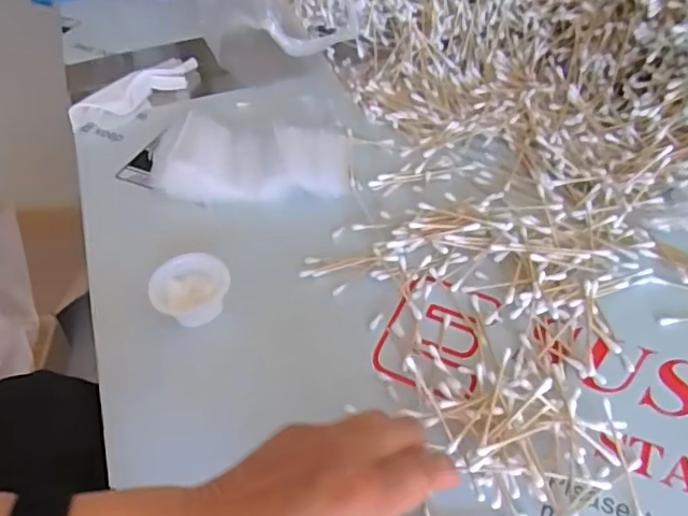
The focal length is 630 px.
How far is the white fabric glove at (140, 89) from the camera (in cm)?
62.8
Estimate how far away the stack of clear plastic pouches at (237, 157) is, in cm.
53.3
